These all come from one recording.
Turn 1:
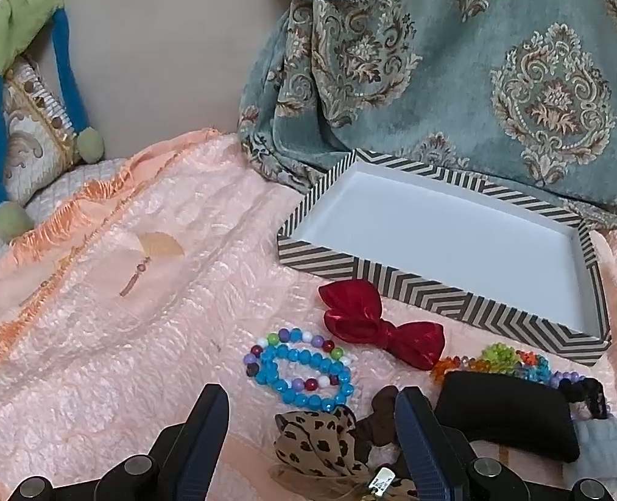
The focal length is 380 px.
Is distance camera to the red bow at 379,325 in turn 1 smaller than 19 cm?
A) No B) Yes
A) No

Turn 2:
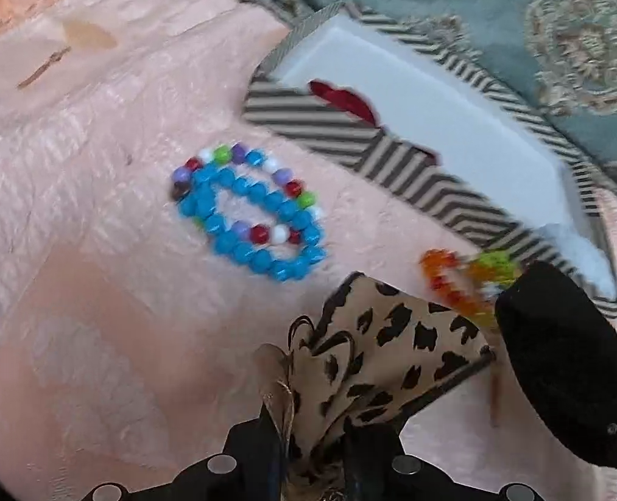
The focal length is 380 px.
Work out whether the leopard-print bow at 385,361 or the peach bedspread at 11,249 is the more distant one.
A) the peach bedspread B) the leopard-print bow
A) the peach bedspread

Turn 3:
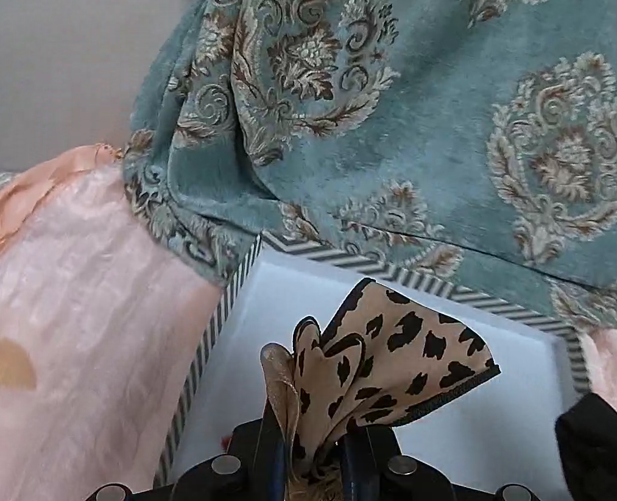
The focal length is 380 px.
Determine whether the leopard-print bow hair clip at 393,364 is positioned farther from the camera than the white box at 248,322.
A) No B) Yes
A) No

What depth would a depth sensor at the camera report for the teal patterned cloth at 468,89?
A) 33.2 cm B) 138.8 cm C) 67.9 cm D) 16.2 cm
A) 33.2 cm

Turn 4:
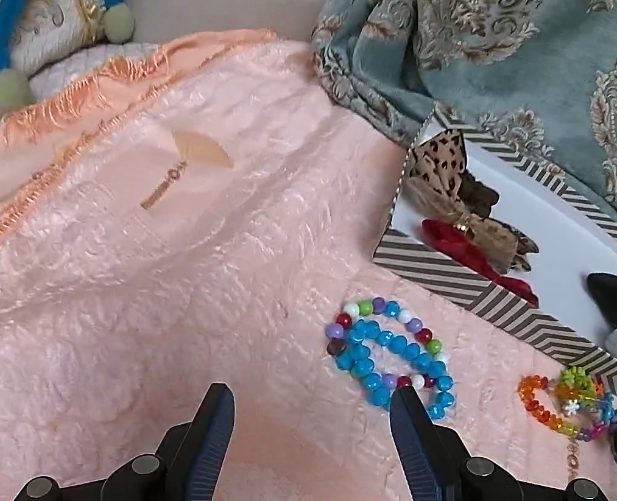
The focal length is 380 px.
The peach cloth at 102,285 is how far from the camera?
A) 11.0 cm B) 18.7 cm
B) 18.7 cm

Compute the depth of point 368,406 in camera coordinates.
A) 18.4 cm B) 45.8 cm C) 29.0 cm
A) 18.4 cm

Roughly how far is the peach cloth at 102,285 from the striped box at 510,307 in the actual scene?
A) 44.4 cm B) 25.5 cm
B) 25.5 cm

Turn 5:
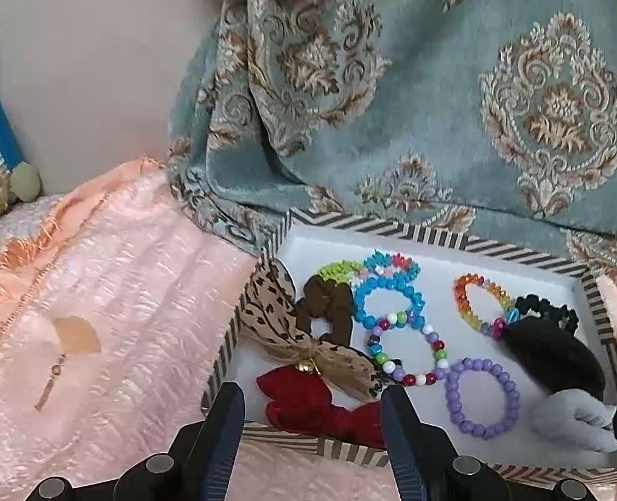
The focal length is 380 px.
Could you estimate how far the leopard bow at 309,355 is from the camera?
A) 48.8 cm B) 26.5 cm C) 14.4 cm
B) 26.5 cm

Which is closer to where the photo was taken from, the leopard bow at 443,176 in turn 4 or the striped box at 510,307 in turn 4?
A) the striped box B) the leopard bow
A) the striped box

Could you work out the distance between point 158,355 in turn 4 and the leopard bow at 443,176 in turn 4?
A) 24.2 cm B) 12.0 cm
A) 24.2 cm

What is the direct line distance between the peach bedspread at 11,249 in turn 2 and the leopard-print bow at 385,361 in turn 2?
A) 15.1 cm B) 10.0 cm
A) 15.1 cm

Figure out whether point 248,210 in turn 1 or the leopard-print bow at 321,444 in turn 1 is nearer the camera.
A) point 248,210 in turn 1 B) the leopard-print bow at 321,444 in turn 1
B) the leopard-print bow at 321,444 in turn 1

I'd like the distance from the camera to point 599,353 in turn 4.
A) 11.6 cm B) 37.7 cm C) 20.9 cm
C) 20.9 cm

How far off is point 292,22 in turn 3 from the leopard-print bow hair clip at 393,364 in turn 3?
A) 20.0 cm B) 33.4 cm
B) 33.4 cm

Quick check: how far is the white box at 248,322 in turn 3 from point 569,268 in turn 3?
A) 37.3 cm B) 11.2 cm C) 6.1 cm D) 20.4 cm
A) 37.3 cm

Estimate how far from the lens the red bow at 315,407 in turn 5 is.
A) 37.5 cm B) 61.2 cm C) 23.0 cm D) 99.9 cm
C) 23.0 cm

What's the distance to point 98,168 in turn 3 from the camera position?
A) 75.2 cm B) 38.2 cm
B) 38.2 cm

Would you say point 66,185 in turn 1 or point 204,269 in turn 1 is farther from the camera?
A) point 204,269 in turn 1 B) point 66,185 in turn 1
B) point 66,185 in turn 1

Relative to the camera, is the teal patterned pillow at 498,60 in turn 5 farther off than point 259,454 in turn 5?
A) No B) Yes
B) Yes

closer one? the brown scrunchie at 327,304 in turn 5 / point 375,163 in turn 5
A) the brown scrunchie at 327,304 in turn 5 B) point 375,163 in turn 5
A) the brown scrunchie at 327,304 in turn 5

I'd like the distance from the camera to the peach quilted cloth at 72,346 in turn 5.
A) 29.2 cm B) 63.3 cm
A) 29.2 cm

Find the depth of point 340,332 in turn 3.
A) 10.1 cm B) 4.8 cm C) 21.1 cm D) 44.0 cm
A) 10.1 cm

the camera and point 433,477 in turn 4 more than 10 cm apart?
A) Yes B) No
B) No

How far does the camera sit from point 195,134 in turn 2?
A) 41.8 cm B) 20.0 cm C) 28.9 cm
B) 20.0 cm

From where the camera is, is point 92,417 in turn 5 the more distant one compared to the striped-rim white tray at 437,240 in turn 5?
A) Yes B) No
B) No

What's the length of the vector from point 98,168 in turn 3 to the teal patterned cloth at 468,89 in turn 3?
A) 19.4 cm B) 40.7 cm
B) 40.7 cm

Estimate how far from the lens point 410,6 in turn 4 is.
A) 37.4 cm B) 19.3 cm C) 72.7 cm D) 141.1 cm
A) 37.4 cm

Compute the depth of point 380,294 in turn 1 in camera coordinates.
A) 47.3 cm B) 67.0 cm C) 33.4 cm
C) 33.4 cm

